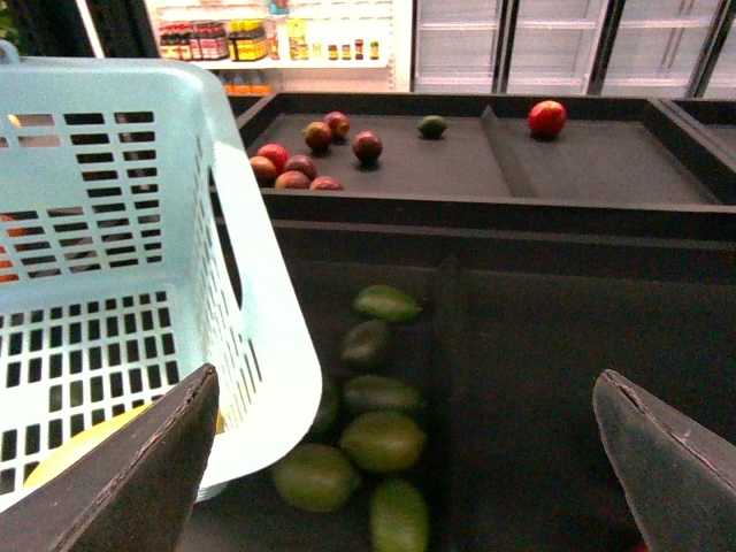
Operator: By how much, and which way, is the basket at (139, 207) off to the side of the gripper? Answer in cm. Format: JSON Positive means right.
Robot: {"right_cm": -19.4}
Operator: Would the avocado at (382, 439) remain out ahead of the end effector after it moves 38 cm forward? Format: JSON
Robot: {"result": false}
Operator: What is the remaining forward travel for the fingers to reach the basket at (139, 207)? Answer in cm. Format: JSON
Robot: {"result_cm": 27.2}
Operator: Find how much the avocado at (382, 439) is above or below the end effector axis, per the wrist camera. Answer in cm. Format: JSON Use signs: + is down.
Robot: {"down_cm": 30.2}
